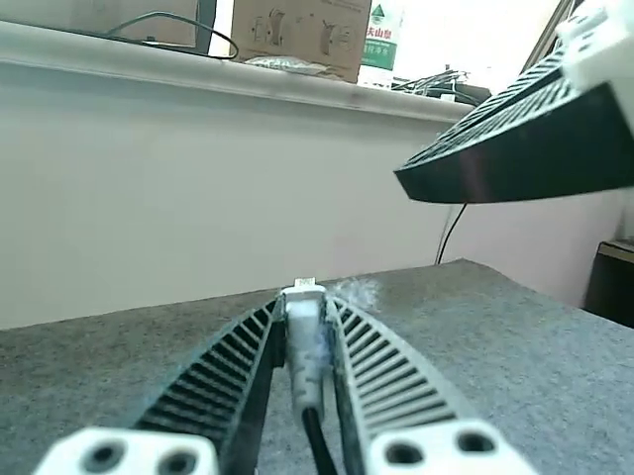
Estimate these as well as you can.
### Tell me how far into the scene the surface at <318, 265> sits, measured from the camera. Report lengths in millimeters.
I'd say 562 mm.

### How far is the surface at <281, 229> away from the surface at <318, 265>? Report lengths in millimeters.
That's roughly 79 mm.

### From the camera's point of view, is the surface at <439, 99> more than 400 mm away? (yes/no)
yes

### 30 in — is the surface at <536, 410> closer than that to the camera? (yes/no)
yes

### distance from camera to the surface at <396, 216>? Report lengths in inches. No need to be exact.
Its depth is about 24 in.

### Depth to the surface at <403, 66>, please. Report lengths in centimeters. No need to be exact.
Looks like 69 cm.

